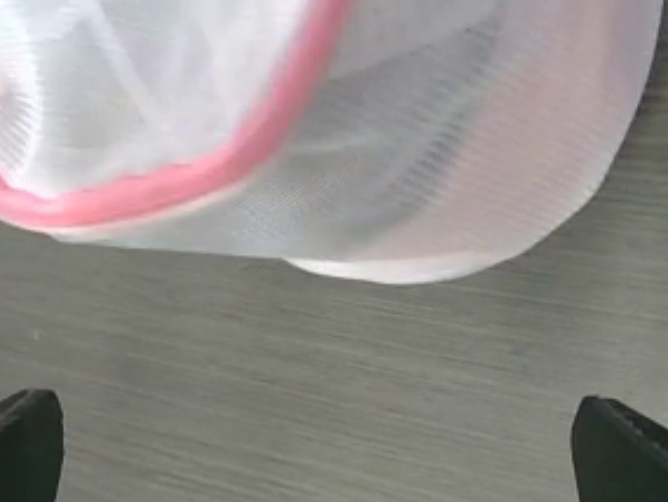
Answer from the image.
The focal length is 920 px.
- How far back from the lens is the surface at (575,402)?
- Approximately 30.0 centimeters.
- What's the depth to the surface at (556,167)?
- Approximately 23.7 centimeters.
- What's the z-distance of the surface at (357,198) from the camera?
- It's roughly 20.0 centimeters from the lens.
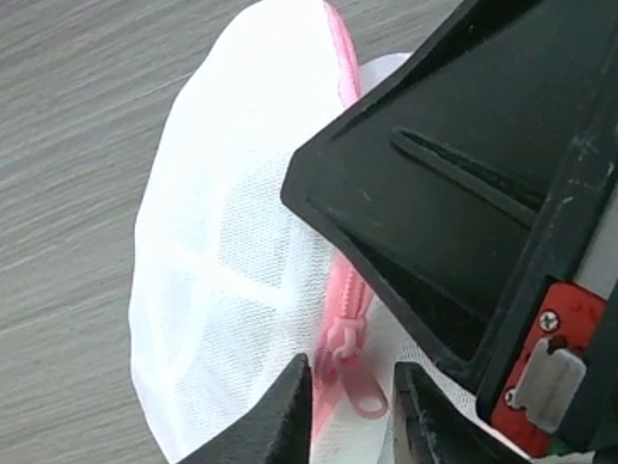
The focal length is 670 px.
- How far back from the lens is the surface at (221,253)?
- Approximately 16.9 centimeters.
- What's the depth to the surface at (297,79)?
- Approximately 16.1 centimeters.
- What's the z-distance of the surface at (296,81) from the camera?
- It's roughly 16.1 centimeters from the lens.
